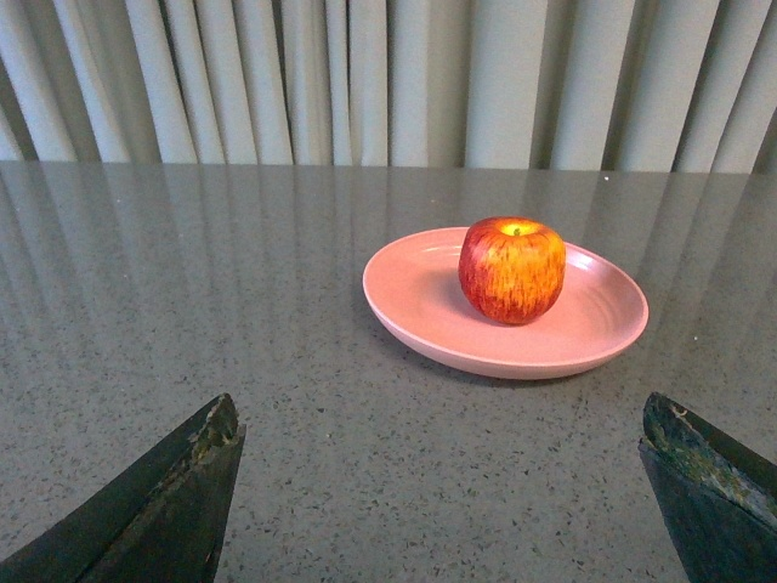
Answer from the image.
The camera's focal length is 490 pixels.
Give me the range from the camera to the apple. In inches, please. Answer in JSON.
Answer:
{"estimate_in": 11.9}
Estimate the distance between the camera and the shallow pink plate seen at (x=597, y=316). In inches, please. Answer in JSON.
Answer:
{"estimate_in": 13.4}
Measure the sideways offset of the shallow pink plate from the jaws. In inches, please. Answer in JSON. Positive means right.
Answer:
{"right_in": 5.5}
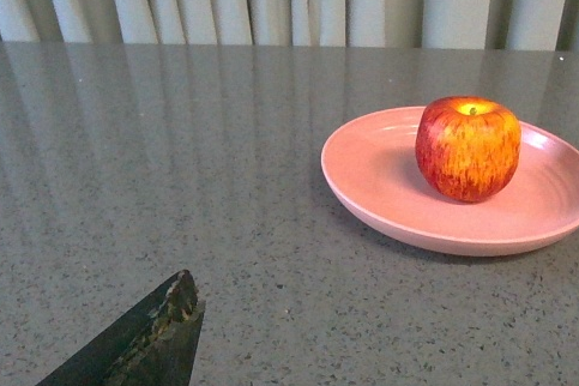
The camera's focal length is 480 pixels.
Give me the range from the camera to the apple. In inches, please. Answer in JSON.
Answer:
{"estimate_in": 11.9}
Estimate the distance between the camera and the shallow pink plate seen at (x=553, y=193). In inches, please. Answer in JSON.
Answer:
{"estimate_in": 13.4}
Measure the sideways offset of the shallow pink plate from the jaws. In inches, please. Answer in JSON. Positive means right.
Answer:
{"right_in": 5.5}
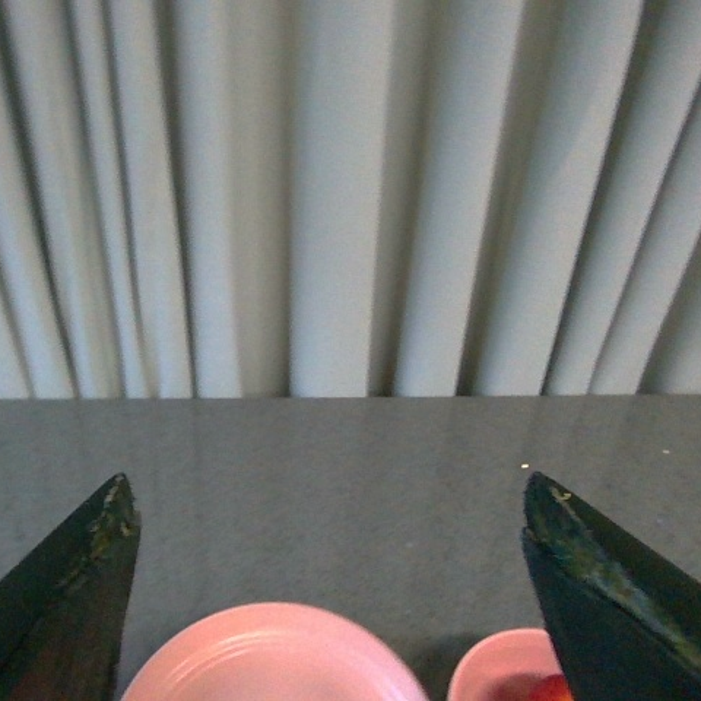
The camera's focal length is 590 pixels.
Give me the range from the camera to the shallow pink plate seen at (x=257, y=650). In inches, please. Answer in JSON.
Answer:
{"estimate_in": 15.7}
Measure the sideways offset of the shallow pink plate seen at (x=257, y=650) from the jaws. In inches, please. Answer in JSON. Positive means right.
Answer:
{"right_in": -0.5}
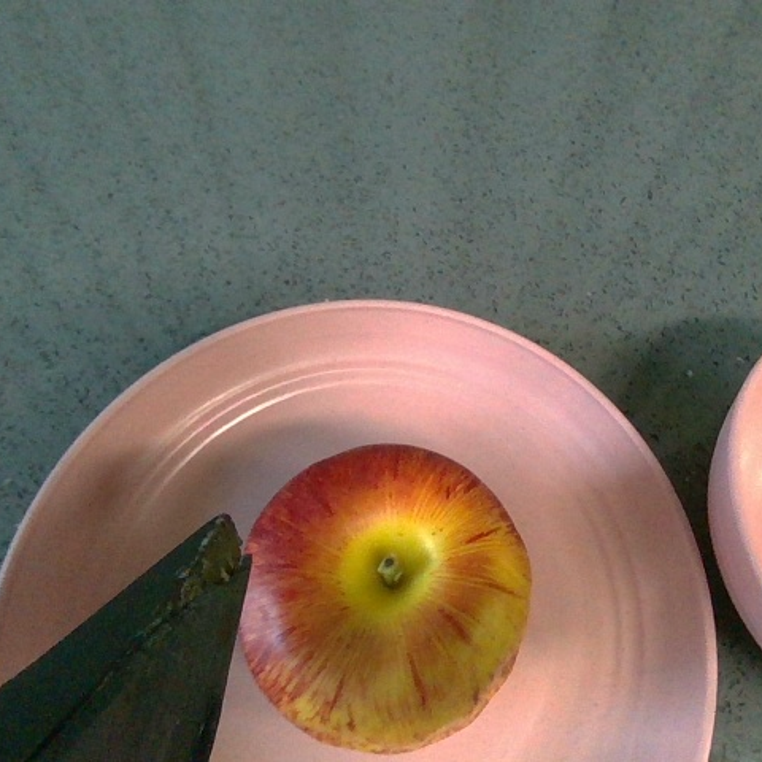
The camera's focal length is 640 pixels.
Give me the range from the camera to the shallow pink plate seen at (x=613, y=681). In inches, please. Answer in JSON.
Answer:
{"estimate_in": 7.4}
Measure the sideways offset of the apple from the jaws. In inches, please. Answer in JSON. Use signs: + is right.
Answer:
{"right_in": -0.8}
